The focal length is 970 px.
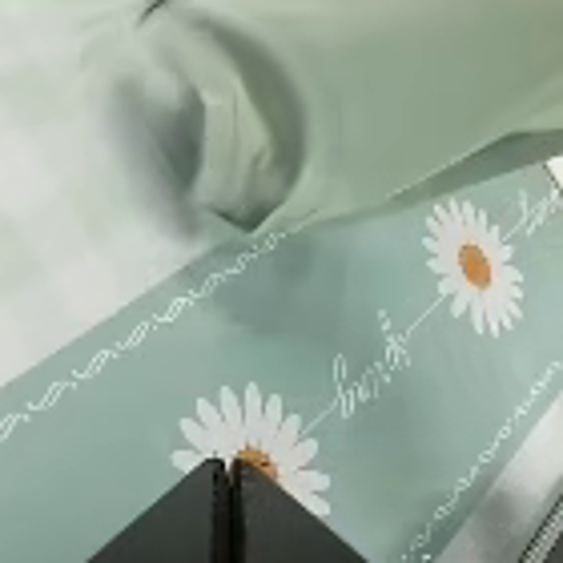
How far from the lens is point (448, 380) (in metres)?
0.730

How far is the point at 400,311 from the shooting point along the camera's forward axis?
0.724 metres

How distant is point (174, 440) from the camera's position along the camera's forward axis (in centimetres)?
55.6

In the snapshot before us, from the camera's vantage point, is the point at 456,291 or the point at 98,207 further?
the point at 456,291

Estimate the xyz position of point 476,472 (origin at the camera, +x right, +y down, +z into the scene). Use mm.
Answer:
(143, 141, 709)

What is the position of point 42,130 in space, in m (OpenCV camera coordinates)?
(-0.143, -0.090, 0.578)

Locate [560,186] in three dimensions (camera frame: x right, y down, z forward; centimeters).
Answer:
(26.5, -8.9, 93.7)

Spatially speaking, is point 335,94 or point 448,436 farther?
point 448,436

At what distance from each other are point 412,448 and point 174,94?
29.4 centimetres

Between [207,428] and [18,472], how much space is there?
126 millimetres

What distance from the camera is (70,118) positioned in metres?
0.595

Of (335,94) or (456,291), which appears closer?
(335,94)

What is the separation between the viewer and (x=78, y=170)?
1.916 ft

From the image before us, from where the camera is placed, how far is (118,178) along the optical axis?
23.72 inches

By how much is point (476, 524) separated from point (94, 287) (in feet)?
1.073

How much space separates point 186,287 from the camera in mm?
606

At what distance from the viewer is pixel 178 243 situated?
615 millimetres

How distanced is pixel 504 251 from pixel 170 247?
13.69 inches

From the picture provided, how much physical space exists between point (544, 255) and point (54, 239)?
0.486 m

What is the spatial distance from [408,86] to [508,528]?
0.357 meters

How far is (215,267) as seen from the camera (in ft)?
2.056
